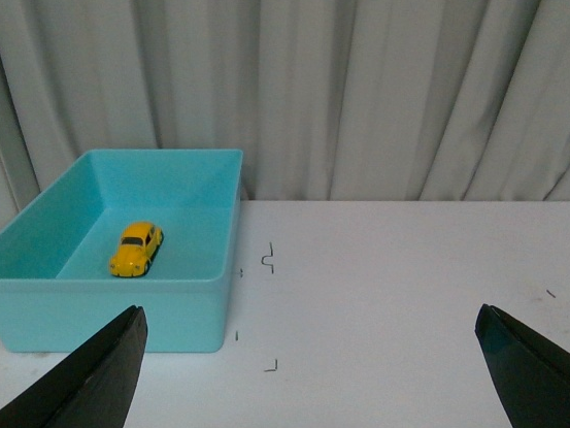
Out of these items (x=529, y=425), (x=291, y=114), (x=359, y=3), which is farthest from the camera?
(x=291, y=114)

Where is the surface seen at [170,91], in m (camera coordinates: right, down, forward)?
(-0.163, -0.174, 0.582)

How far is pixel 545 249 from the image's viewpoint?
1.952 ft

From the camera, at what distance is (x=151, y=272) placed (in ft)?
1.66

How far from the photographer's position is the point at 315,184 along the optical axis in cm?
66.4

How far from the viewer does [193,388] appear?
37.4 centimetres

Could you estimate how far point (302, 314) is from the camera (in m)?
0.46

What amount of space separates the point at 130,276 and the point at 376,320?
288mm

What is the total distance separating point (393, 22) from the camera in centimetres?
53.2

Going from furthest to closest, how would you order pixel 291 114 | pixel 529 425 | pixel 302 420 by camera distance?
1. pixel 291 114
2. pixel 302 420
3. pixel 529 425

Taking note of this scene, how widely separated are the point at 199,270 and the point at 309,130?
259 millimetres

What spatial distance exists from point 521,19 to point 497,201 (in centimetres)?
28.5

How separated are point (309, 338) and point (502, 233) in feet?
1.23

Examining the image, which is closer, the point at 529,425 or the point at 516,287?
the point at 529,425

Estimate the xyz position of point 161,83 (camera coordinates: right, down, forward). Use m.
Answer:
(-0.175, -0.185, 0.577)

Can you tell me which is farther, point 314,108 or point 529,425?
point 314,108

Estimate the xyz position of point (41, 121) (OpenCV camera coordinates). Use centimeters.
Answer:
(-34.9, -13.3, 57.5)

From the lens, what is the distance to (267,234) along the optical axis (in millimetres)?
604

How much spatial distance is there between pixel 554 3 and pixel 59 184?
0.66 meters

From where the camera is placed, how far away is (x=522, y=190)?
0.69 meters

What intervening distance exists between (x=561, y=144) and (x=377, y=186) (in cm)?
27.3

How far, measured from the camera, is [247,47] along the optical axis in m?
0.56

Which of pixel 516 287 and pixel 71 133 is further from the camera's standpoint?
pixel 71 133
